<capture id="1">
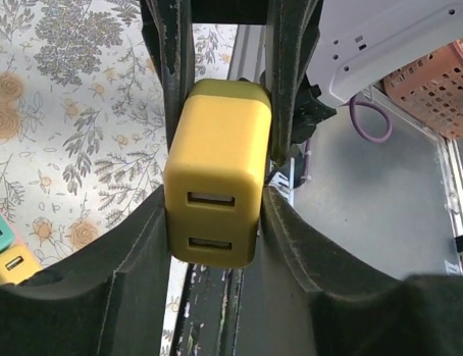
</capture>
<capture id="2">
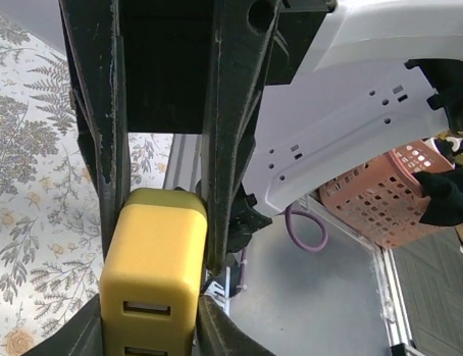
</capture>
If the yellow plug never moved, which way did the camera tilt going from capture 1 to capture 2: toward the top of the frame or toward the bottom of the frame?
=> Toward the top of the frame
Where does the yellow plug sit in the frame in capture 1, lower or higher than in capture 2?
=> Higher
